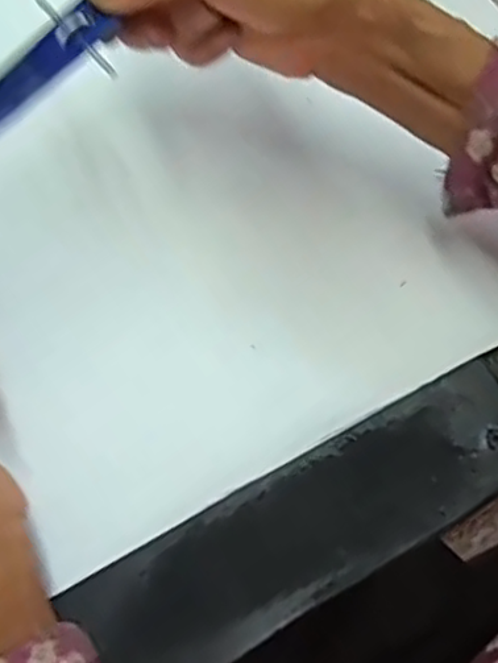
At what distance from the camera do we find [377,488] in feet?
1.119

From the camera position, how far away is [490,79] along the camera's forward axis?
0.285 m

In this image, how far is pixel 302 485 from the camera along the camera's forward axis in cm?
33.9

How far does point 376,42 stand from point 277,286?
0.126m

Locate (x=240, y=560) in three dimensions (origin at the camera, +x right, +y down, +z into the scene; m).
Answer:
(-0.004, 0.089, 0.333)

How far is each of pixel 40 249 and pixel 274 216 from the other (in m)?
0.112

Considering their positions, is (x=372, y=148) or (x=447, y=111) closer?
(x=447, y=111)

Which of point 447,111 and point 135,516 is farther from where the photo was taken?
point 135,516

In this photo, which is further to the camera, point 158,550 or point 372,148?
point 372,148

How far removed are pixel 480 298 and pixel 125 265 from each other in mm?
165

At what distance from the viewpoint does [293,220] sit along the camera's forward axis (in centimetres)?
37.8

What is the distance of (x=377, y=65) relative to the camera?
29.4 cm

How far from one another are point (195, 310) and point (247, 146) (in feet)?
0.278

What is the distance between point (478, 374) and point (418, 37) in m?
0.149

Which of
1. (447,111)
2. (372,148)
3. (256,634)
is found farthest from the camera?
(372,148)

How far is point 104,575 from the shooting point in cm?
32.2

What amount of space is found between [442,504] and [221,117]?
201 millimetres

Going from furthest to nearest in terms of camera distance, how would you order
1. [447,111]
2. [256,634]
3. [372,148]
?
[372,148], [256,634], [447,111]

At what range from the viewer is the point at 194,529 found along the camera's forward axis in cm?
33.4

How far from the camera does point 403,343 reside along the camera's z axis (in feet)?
1.180

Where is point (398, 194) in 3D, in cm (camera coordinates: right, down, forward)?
(7.2, -6.7, 38.1)

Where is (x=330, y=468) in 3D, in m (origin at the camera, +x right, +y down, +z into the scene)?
(0.033, 0.054, 0.341)

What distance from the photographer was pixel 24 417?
1.136 feet
